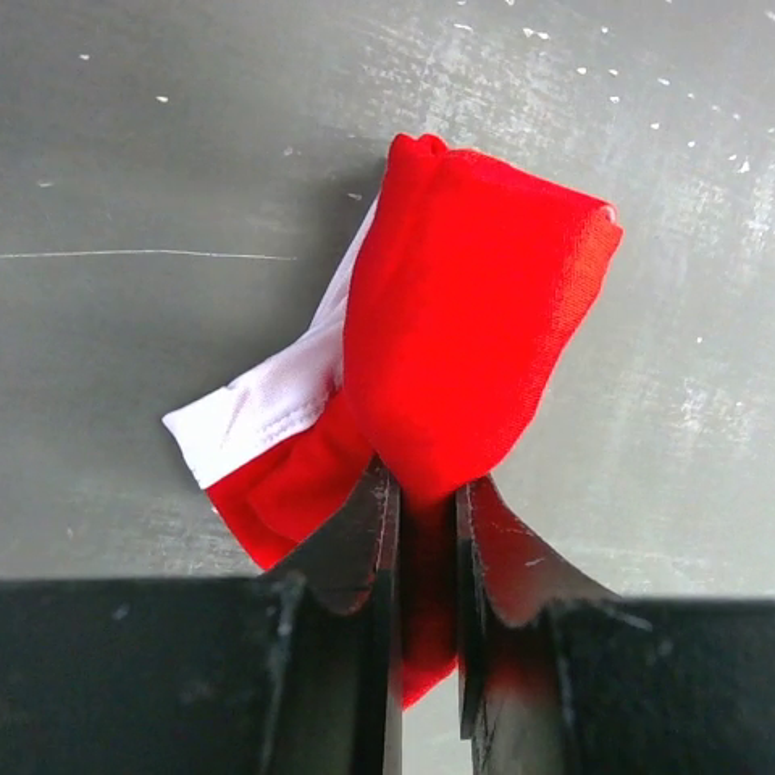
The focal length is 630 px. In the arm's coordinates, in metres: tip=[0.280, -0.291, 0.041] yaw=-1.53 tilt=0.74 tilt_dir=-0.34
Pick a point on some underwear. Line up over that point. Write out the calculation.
Underwear: pixel (469, 323)
Spot straight below the gripper: (399, 437)
Gap right in the image: about -0.003 m
Gap up in the image: about 0.037 m
Image right, in the arm's axes = (cos(yaw), sin(yaw)) = (cos(-1.53), sin(-1.53)) = (0.041, -0.999)
Image up, in the arm's axes = (-sin(yaw), cos(yaw)) = (0.999, 0.041)
Move = gap right * image right + gap up * image up = -0.003 * (0.041, -0.999) + 0.037 * (0.999, 0.041) = (0.037, 0.005) m
New position = tip + move = (0.280, -0.291) + (0.037, 0.005) = (0.317, -0.286) m
Length of the move = sqrt(0.037^2 + 0.005^2) = 0.037 m
Lined up before the move (within 0.02 m)? 0.037 >= 0.02, so no
